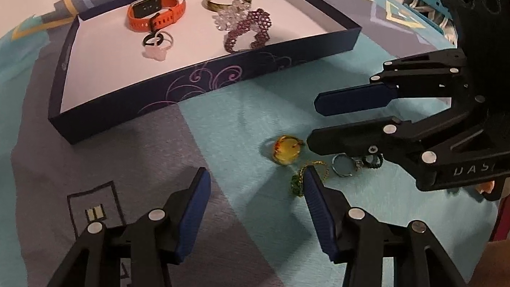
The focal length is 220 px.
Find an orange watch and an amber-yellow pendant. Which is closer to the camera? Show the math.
Orange watch: at (147, 6), depth ~ 22.6 cm
Amber-yellow pendant: at (287, 147), depth ~ 13.6 cm
Comparison: 13.6 < 22.6
Closer: amber-yellow pendant
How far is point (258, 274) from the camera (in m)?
0.094
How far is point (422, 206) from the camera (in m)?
0.121
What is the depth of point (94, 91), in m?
0.155
